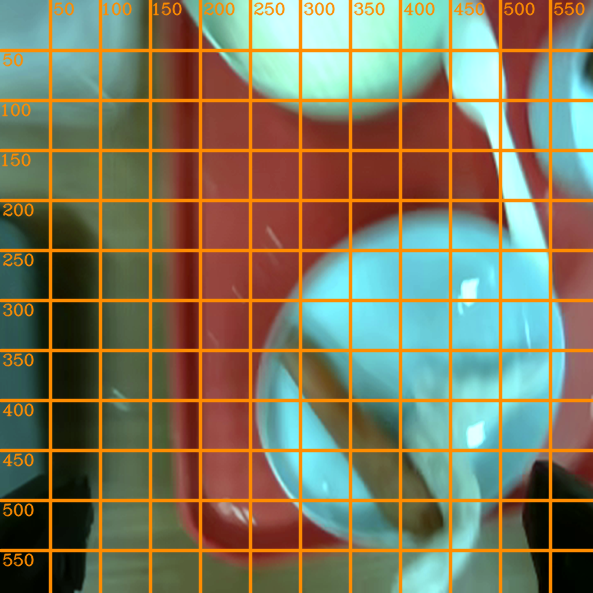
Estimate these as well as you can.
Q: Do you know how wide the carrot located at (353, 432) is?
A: Maybe 2.7 cm.
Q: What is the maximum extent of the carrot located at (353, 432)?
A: I'd guess 13.0 cm.
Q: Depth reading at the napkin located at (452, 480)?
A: I'd say 28.3 cm.
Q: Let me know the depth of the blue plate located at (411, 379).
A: About 30.9 cm.
